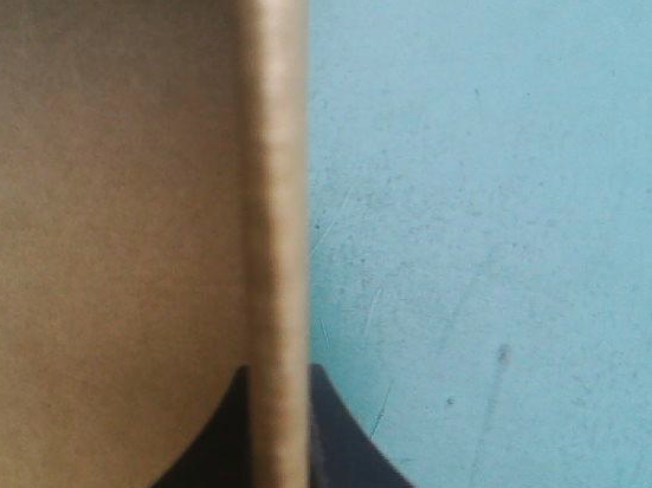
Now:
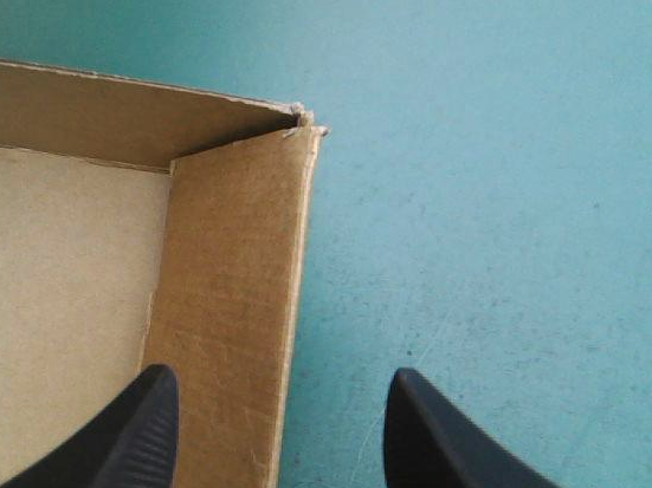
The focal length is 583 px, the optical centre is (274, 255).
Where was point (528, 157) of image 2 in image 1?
[415, 54]
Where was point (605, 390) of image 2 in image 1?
[488, 248]
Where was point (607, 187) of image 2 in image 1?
[485, 74]
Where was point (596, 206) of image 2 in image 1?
[476, 91]
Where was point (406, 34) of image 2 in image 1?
out of view
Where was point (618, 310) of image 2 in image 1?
[498, 178]
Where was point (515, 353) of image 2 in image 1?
[408, 221]
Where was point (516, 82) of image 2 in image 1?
out of view
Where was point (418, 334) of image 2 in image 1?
[324, 211]
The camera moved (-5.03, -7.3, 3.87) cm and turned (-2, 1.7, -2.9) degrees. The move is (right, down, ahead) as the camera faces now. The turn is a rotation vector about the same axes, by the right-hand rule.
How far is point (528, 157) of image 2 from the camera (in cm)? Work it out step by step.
Match in image 1: (415, 54)
Lens distortion: small
Without the rotation = (415, 54) rotated by (2, -1.7, 2.9) degrees = (409, 39)
Parallax in x = 409 - 528 = -119 px
Pixels from centre = 409 - 274 = 135 px
Depth = (focal length · move right - pixels from centre · move ahead) / parallax = (583 · (-5.03) - 135 · 3.87) / (-119) = (-2932.49 - 522.45) / (-119) = -3454.94 / (-119) = 29.0 cm
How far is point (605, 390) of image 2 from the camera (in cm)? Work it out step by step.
Match in image 1: (488, 248)
Lens distortion: small
Without the rotation = (488, 248) rotated by (2, -1.7, 2.9) degrees = (469, 238)
Parallax in y = 238 - 390 = -152 px
Pixels from centre = 238 - 255 = -17 px
Depth = (focal length · move down - pixels from centre · move ahead) / parallax = (583 · (-7.3) - (-17) · 3.87) / (-152) = (-4255.9 - (-65.79)) / (-152) = -4190.11 / (-152) = 27.6 cm
